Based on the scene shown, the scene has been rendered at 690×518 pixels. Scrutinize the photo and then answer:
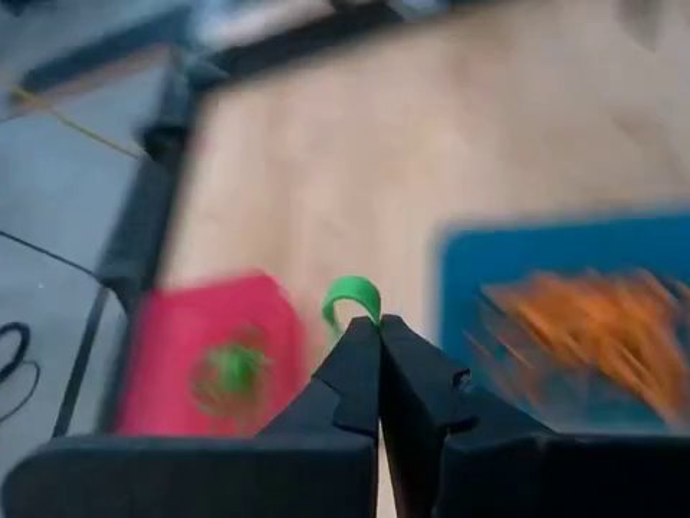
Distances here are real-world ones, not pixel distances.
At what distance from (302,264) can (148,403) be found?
176mm

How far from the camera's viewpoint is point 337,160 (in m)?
0.489

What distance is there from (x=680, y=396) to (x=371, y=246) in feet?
0.802

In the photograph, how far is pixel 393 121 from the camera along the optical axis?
48.5cm

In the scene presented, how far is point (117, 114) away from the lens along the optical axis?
2541 mm

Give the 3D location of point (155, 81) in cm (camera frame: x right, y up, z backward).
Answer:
(-104.9, 98.4, -256.3)

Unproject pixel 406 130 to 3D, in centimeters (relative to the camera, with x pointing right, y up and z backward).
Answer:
(6.1, 13.0, -47.3)

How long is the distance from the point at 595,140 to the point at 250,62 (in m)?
0.439

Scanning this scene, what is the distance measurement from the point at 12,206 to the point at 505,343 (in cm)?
294.0

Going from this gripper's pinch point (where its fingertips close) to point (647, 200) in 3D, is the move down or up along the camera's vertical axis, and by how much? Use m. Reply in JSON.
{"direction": "up", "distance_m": 0.064}

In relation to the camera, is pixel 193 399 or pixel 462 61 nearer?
pixel 193 399

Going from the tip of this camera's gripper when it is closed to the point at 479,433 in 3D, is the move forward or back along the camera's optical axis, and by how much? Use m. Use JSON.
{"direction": "back", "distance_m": 0.052}

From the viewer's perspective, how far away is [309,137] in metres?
0.522

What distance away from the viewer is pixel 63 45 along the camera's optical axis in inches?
130.74

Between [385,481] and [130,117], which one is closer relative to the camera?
[385,481]

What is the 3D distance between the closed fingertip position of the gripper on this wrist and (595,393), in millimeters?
238

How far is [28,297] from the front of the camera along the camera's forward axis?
204.0cm

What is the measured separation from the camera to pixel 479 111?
44.8cm

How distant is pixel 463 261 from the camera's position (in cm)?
32.7

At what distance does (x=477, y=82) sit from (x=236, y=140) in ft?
0.941

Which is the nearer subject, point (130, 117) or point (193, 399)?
point (193, 399)

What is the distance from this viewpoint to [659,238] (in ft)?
0.941

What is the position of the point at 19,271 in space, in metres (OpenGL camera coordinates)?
(-1.549, -0.058, -2.170)

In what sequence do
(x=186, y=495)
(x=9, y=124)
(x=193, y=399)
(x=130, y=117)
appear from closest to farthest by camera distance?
1. (x=186, y=495)
2. (x=193, y=399)
3. (x=130, y=117)
4. (x=9, y=124)

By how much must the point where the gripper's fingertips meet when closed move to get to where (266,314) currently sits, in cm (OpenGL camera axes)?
(-7.8, -2.9, -30.4)

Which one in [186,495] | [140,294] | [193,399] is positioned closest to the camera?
[186,495]

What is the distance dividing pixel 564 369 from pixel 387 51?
0.409 metres
